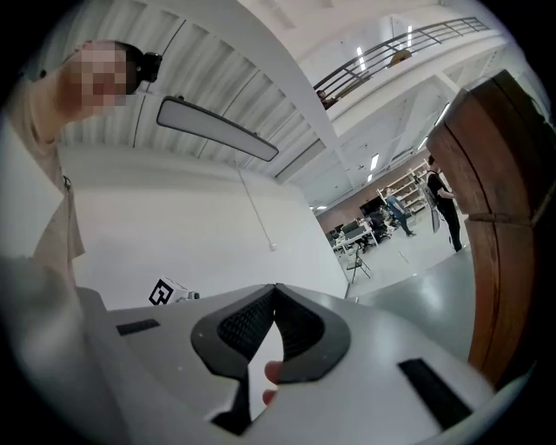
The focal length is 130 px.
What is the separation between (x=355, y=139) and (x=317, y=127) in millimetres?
1582

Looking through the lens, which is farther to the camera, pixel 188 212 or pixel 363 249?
pixel 363 249

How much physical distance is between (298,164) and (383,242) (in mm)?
4549

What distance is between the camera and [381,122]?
79.00 inches

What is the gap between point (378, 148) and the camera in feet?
10.12

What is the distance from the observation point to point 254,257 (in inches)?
50.23

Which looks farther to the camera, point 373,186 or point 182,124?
point 373,186

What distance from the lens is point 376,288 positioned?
2.04m

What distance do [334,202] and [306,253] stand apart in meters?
4.28

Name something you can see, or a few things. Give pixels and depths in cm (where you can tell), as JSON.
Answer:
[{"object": "marker cube", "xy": [163, 293], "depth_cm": 19.8}, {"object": "person", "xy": [443, 204]}, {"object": "chair", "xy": [358, 262], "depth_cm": 280.1}, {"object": "brown wooden post", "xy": [509, 225]}, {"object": "white wall", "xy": [174, 216], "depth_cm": 86.1}]

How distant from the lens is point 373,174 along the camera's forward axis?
4717 mm

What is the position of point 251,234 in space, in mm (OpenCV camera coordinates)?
(-280, 146, 1398)

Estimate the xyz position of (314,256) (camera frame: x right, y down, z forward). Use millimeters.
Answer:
(656, 632, 2199)

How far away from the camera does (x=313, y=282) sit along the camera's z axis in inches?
70.04

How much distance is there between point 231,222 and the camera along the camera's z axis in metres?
1.28

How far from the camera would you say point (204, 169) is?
1.32 m

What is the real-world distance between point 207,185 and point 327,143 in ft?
6.17

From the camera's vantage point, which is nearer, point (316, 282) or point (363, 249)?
point (316, 282)
